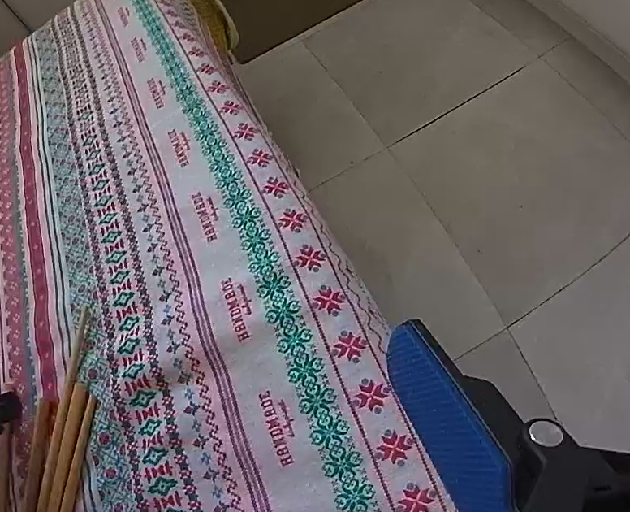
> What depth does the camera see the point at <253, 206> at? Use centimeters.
Close to 30.3 centimeters.
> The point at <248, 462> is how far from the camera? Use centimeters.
Its depth is about 23.4 centimeters.
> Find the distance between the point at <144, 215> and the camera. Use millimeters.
The camera is 327 millimeters from the point at <144, 215>.
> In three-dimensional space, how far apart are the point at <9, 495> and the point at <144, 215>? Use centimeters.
Roughly 21.4 centimeters.
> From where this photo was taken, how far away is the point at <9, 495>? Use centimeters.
That's 25.2 centimeters.
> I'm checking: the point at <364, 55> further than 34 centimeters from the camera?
yes
